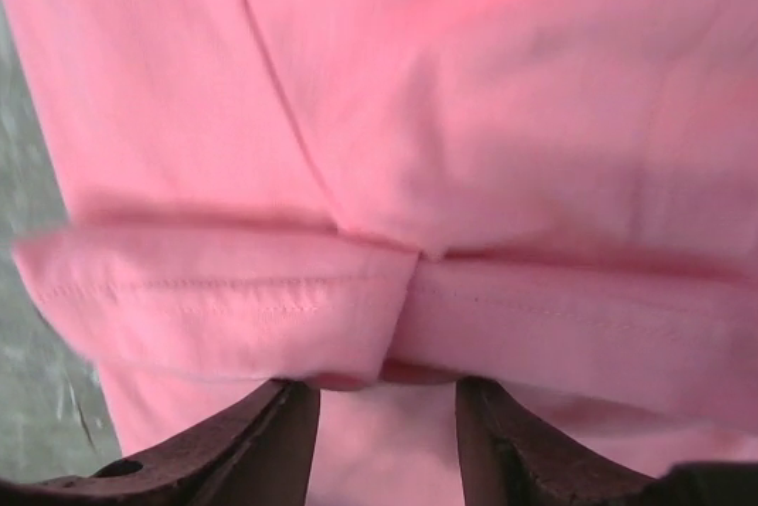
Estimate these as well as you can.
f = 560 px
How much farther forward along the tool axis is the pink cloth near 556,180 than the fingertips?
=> 0.01 metres
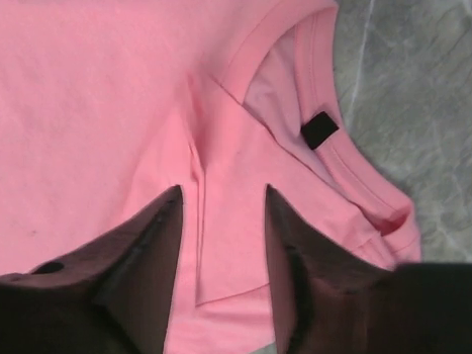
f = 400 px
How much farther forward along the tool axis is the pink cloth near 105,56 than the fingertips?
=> 0.10 metres
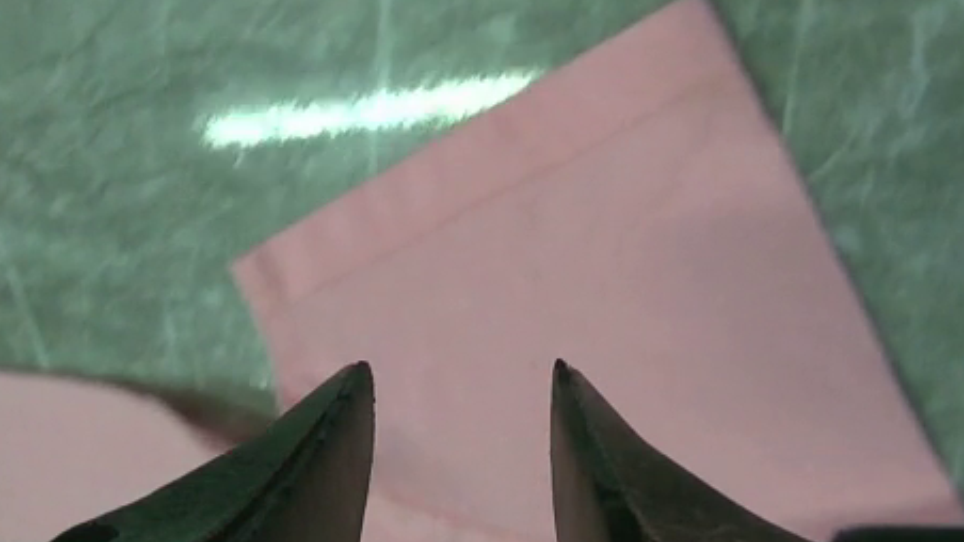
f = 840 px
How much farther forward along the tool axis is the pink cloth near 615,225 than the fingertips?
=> 0.08 metres
